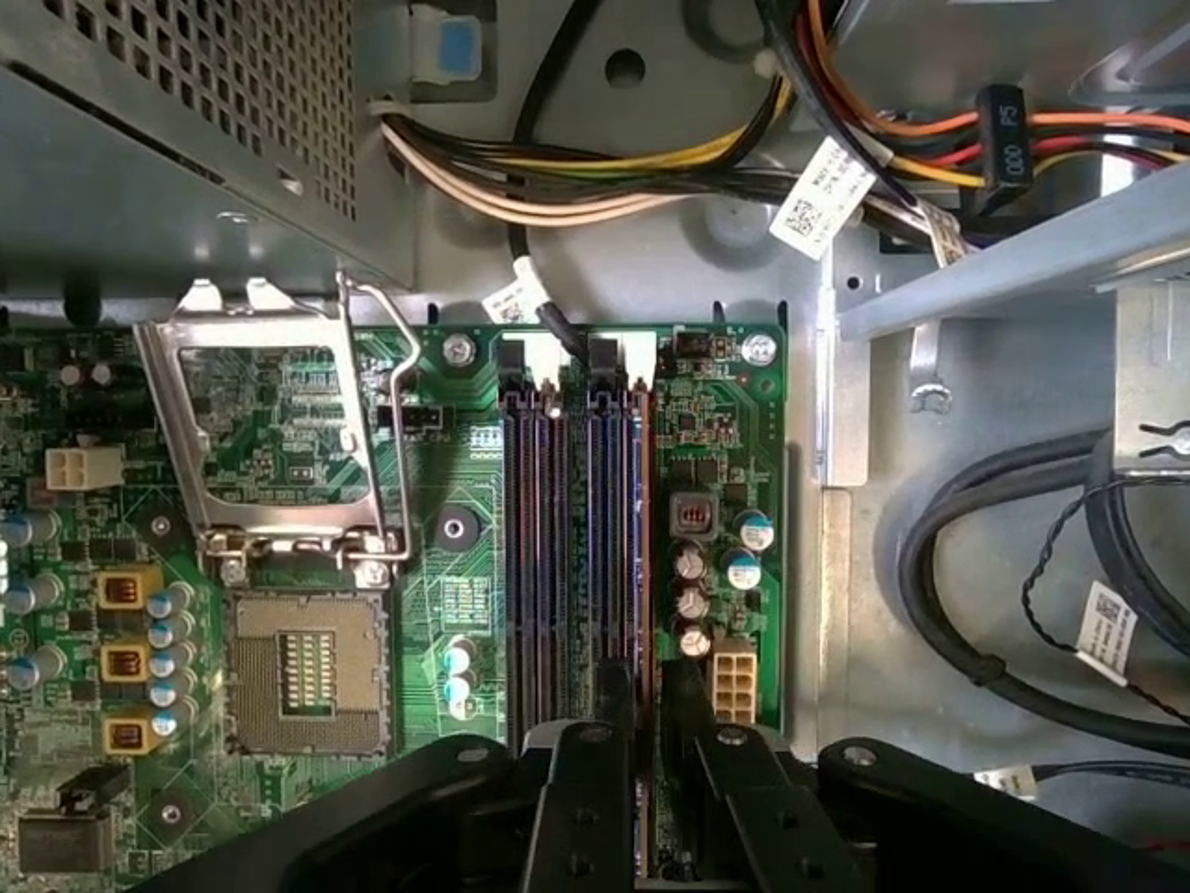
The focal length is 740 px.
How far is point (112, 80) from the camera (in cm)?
7.6
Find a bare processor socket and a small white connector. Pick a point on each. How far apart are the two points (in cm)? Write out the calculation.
Bare processor socket: at (307, 672), depth: about 18.3 cm
Small white connector: at (735, 687), depth: about 16.8 cm
Offset across the image: about 10.4 cm
Depth offset = 18.3 - 16.8 = 1.5 cm
Total distance = sqrt(offset across the image^2 + depth offset^2) = sqrt(10.4^2 + 1.5^2) = 10.5 cm
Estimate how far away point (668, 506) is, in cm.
17.1
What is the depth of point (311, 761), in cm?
18.5
